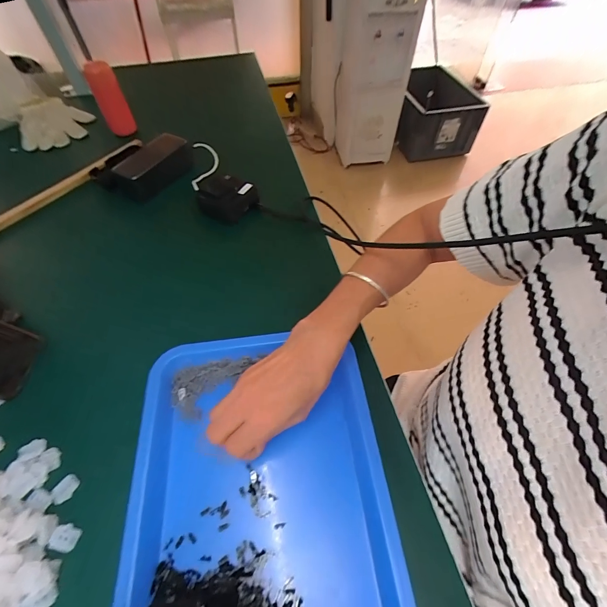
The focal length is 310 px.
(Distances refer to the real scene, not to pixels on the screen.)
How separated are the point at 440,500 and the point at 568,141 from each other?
1.047 ft

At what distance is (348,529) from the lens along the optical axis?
0.283 metres

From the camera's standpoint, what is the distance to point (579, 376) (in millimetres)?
188

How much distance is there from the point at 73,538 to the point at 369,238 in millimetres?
1412

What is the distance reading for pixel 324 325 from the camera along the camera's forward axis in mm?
305

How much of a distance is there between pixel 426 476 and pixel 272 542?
6.20 inches

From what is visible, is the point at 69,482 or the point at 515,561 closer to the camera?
the point at 515,561

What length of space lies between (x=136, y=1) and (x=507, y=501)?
89.67 inches

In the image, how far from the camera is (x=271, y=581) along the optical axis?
0.851 feet

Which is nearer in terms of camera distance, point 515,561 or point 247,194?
point 515,561

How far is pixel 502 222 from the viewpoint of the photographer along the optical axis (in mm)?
268

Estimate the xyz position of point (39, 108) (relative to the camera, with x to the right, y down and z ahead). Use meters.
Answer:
(-0.564, -0.417, 0.663)

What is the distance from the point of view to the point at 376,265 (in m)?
0.348

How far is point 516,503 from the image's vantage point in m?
0.204

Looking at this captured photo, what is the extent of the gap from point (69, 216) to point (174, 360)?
1.233 ft

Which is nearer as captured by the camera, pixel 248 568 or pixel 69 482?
pixel 248 568

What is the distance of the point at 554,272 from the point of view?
0.722 ft

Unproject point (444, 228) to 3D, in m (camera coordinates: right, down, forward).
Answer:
(0.147, -0.078, 0.324)

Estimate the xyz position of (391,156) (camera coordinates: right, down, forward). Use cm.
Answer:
(47.1, -78.6, 166.4)

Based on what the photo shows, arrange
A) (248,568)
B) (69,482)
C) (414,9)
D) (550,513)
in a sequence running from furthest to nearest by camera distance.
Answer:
(414,9)
(69,482)
(248,568)
(550,513)

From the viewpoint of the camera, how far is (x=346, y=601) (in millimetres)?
252

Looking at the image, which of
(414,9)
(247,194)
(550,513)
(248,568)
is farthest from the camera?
(414,9)
